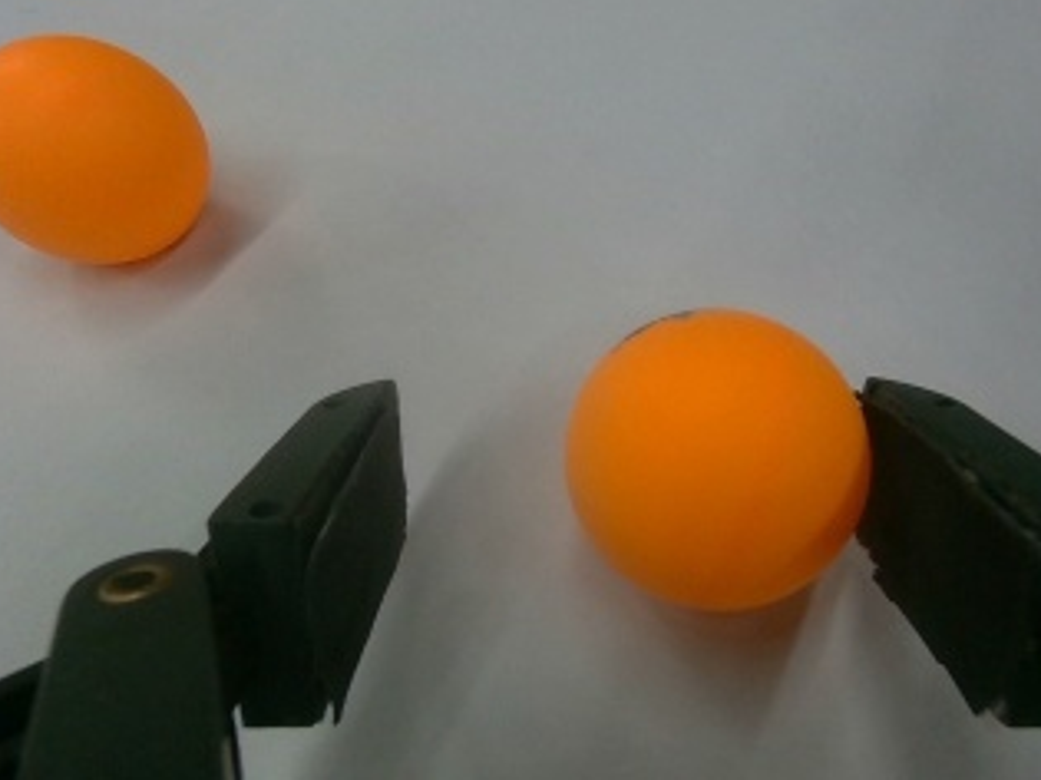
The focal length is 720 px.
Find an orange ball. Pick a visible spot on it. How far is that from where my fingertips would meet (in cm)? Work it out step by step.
Where the fingertips would meet: pixel (616, 431), depth: about 11.4 cm
Orange ball: pixel (718, 451), depth: about 8.1 cm
Forward = object depth - fingertip depth = 8.1 - 11.4 = -3.3 cm
Right of the fingertips: about 0.9 cm
Down from the fingertips: about 0.0 cm
Straight-line distance = sqrt(forward^2 + right^2 + down^2) = sqrt((-3.3)^2 + 0.9^2 + 0.0^2) = 3.4 cm
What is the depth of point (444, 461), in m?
0.121
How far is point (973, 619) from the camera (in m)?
0.071
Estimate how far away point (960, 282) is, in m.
0.148
